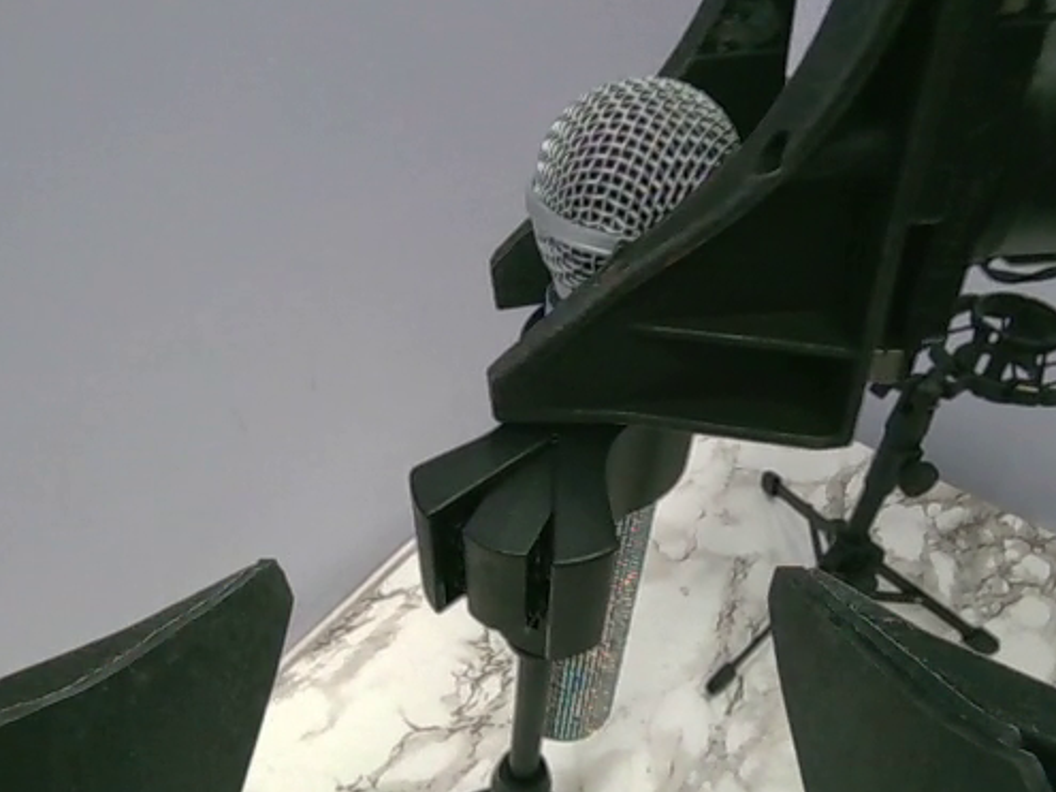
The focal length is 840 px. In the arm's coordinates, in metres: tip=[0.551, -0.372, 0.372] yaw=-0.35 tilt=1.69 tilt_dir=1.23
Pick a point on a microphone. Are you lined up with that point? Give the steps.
Microphone: pixel (636, 144)
Spot straight below the gripper: below the image
Error right in the image ~ 0.018 m
Error up in the image ~ 0.078 m
Image right, in the arm's axes = (cos(yaw), sin(yaw)) = (cos(-0.35), sin(-0.35)) = (0.939, -0.343)
Image up, in the arm's axes = (-sin(yaw), cos(yaw)) = (0.343, 0.939)
Move = error right * image right + error up * image up = 0.018 * (0.939, -0.343) + 0.078 * (0.343, 0.939) = (0.044, 0.067) m
New position = tip + move = (0.551, -0.372) + (0.044, 0.067) = (0.595, -0.305) m
Distance to move = sqrt(0.044**2 + 0.067**2) = 0.080 m
Lined up (within 0.02 m)? 0.080 >= 0.02, so no
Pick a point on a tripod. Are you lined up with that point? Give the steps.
Tripod: pixel (1012, 357)
Spot straight below the gripper: below the image
Error right in the image ~ 0.257 m
Error up in the image ~ 0.284 m
Image right, in the arm's axes = (cos(yaw), sin(yaw)) = (cos(-0.35), sin(-0.35)) = (0.939, -0.343)
Image up, in the arm's axes = (-sin(yaw), cos(yaw)) = (0.343, 0.939)
Move = error right * image right + error up * image up = 0.257 * (0.939, -0.343) + 0.284 * (0.343, 0.939) = (0.339, 0.179) m
New position = tip + move = (0.551, -0.372) + (0.339, 0.179) = (0.890, -0.193) m
Distance to move = sqrt(0.339**2 + 0.179**2) = 0.383 m
Lined up (within 0.02 m)? 0.383 >= 0.02, so no
